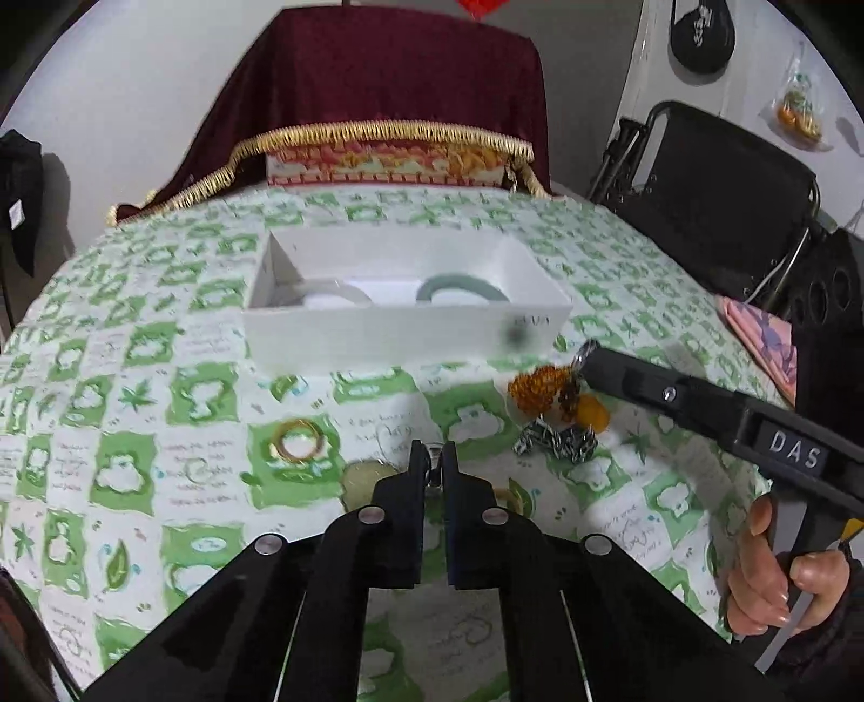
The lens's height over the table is 137 mm.
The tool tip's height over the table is 20 mm.
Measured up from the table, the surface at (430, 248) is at 27 mm.
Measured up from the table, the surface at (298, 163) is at 24 mm.
